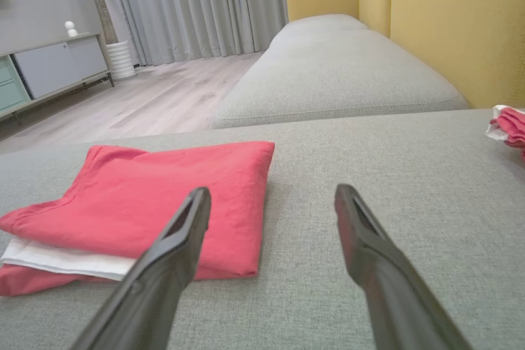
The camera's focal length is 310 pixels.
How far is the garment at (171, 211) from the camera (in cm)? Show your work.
Physical size ≈ 21.7 cm
Opposite edges: (1, 216), (263, 209)
Size in the image = √((263 - 1)² + (216 - 209)²) = 262 px
Depth = focal length × physical size / size in the image = 310 × 21.7 / 262 = 25.7 cm
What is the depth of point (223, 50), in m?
3.673
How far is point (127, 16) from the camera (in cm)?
364.9
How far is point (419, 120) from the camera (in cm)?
41.6
